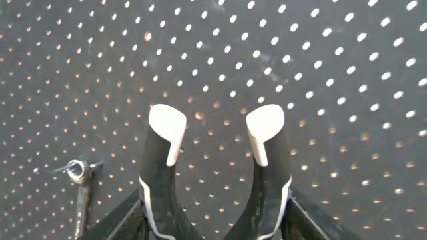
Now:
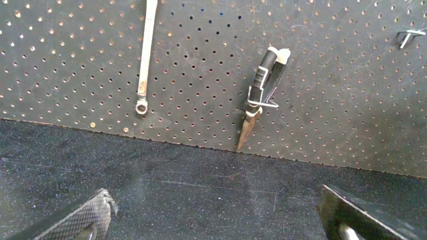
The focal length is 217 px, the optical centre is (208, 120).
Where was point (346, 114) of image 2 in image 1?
out of view
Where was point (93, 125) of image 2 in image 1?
out of view
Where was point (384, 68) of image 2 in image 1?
out of view
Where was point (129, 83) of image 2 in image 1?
out of view
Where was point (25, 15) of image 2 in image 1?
out of view
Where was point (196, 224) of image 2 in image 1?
out of view
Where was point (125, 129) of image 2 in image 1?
out of view
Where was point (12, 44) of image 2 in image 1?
out of view
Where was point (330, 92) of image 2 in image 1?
out of view
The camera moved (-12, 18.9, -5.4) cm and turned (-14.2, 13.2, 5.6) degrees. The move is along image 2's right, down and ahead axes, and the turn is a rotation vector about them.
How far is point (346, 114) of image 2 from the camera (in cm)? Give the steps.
Match in image 1: out of view, so can't triangulate
Depth ≈ 35.5 cm
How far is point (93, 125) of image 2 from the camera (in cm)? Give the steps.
Match in image 1: out of view, so can't triangulate
Depth ≈ 35.6 cm
